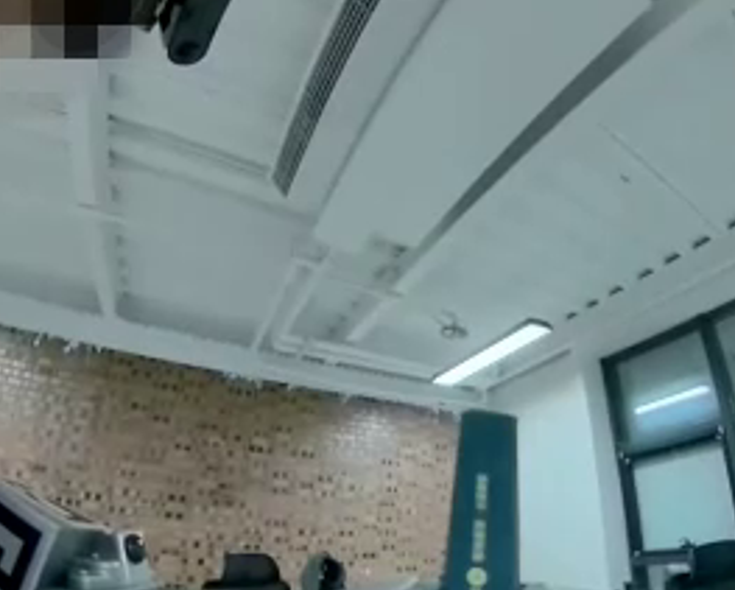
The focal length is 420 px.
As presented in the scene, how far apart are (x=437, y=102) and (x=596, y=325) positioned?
237.6cm

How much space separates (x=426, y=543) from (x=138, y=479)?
8.723 feet

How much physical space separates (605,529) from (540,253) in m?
2.095

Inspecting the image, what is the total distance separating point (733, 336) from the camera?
7.425 ft

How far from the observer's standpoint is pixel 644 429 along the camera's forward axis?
8.909ft

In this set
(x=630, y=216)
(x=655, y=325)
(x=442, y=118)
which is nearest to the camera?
(x=442, y=118)

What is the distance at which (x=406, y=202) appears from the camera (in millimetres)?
1947

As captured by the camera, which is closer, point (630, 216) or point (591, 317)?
point (630, 216)

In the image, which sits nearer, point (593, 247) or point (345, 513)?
point (593, 247)

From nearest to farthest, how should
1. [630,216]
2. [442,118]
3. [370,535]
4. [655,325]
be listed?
[442,118]
[630,216]
[655,325]
[370,535]

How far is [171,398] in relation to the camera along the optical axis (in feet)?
11.917

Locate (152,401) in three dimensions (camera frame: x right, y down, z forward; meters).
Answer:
(-1.882, 0.847, 3.570)

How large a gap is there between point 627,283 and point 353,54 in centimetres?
257.9

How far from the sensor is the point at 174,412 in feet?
11.774

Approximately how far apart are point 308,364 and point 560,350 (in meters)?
2.280

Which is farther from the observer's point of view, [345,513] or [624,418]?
[345,513]

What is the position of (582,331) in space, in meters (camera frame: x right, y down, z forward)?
(1.736, 0.263, 3.142)

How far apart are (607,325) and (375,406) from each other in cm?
235.8

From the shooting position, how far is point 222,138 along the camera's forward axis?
2098 mm

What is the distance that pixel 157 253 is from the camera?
9.615 feet

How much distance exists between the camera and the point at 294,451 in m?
3.742

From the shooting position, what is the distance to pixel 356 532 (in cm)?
355.3

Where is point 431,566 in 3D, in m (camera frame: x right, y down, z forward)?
(0.517, 2.617, 3.572)
